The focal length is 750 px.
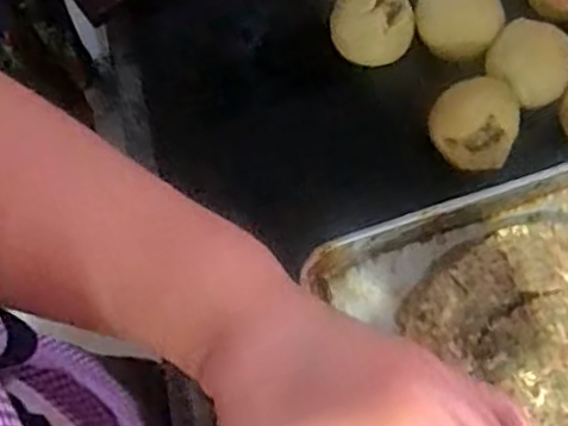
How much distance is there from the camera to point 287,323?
300 millimetres

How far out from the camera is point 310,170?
0.795m

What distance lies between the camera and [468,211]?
0.643 meters

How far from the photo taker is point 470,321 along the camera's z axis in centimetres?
58.0

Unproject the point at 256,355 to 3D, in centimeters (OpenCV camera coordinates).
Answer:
(-1.0, 5.4, 29.0)

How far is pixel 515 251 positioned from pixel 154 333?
0.384m

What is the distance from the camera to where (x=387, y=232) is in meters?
0.623

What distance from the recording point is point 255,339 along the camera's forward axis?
29.1 centimetres

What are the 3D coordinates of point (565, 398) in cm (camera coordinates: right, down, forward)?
(21.4, 14.1, 55.8)

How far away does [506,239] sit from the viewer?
23.50 inches

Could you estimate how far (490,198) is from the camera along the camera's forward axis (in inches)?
24.34

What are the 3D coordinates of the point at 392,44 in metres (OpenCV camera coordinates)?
(0.099, -0.152, 0.670)

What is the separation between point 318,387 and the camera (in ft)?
0.937
